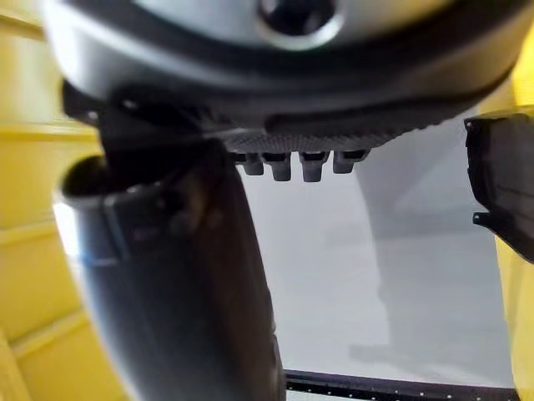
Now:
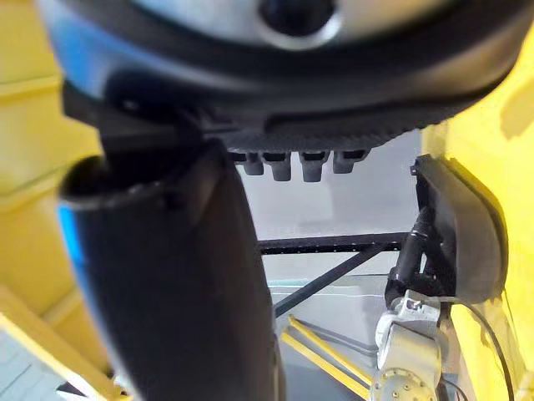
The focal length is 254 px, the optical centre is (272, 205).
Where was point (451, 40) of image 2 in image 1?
on the gripper
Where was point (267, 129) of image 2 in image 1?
on the gripper
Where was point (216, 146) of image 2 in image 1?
on the gripper
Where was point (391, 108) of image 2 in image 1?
on the gripper
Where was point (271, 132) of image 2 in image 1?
on the gripper
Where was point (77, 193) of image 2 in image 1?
on the gripper
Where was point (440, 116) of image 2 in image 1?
on the gripper
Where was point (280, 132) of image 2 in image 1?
on the gripper
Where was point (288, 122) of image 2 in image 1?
on the gripper
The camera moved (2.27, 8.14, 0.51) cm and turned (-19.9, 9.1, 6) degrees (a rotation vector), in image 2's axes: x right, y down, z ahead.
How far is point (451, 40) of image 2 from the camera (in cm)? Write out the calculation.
Match in image 1: it moves with the camera, so can't triangulate
Estimated depth ≈ 5.0 cm
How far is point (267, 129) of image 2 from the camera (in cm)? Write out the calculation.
Match in image 1: it moves with the camera, so can't triangulate
Estimated depth ≈ 6.6 cm
